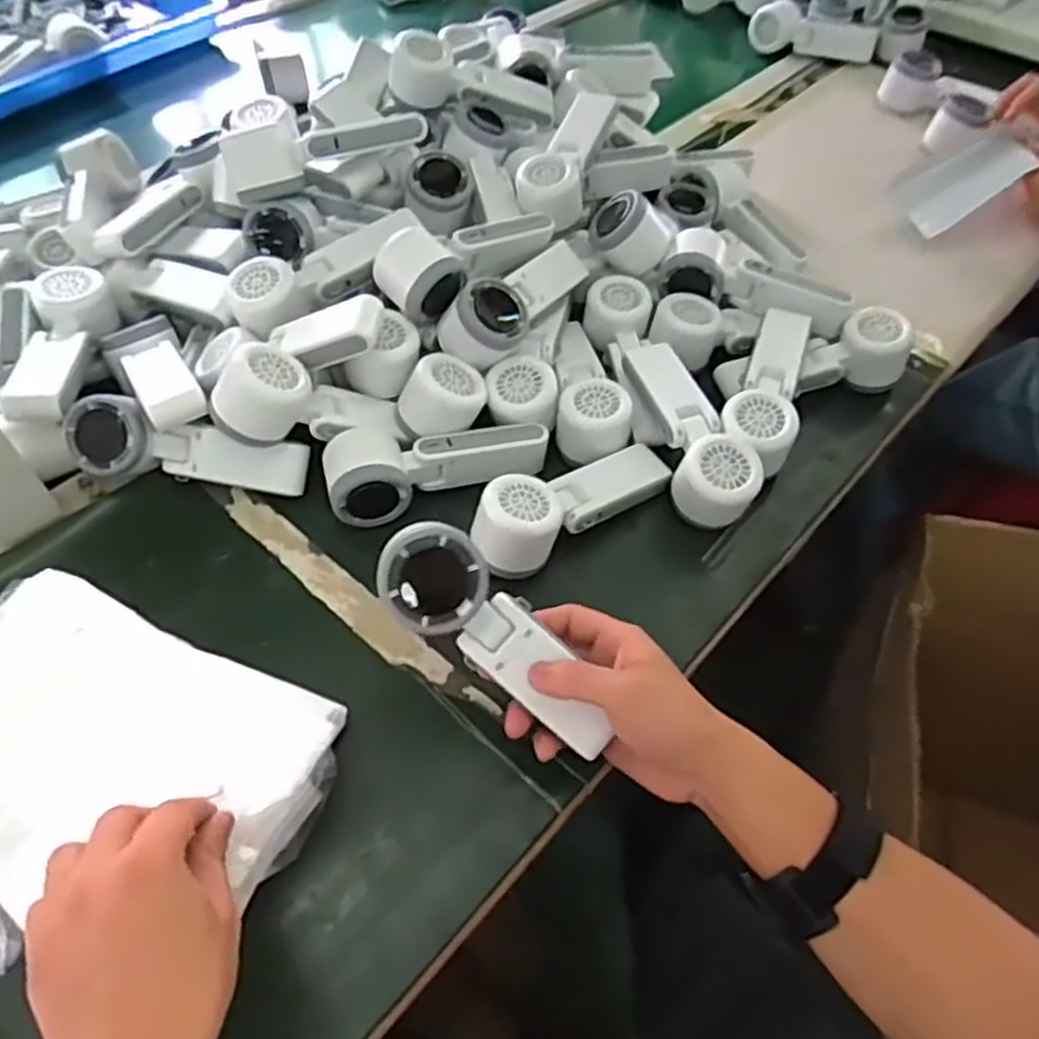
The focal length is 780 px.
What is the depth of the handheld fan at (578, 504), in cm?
56.5
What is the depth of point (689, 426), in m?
0.585
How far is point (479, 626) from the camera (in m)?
0.413
